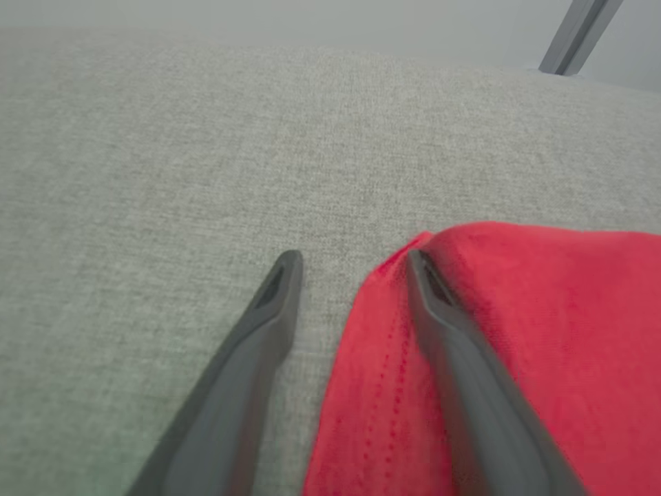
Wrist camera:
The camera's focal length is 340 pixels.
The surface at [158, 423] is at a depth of 8 cm.
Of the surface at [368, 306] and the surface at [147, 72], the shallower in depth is the surface at [368, 306].
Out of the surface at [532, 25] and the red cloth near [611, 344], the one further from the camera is the surface at [532, 25].
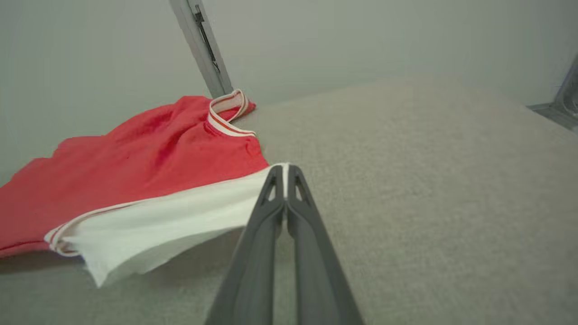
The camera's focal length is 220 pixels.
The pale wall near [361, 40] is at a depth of 55 cm.
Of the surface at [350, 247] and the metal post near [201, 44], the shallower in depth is the surface at [350, 247].
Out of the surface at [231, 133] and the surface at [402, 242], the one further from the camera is the surface at [231, 133].
